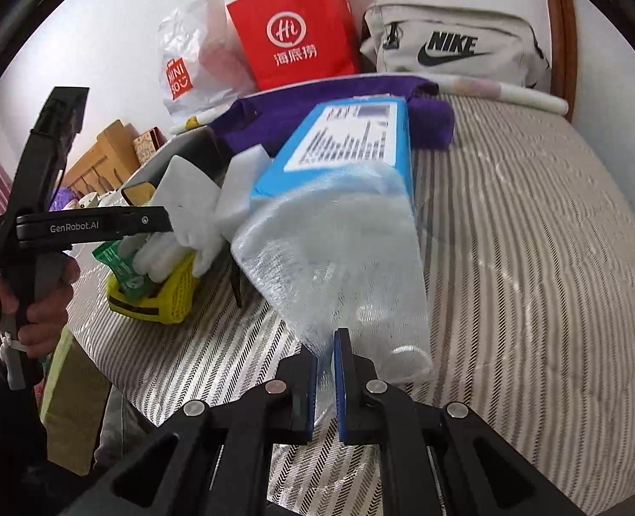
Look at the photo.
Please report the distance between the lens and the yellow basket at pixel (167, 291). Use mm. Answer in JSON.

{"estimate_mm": 159}

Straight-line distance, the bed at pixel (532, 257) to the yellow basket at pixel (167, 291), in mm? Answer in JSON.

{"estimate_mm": 252}

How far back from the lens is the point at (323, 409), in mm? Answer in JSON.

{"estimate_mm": 111}

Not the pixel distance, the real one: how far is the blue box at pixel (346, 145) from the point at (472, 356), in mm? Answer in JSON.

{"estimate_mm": 140}

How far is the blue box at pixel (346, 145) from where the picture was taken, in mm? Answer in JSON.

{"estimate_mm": 149}

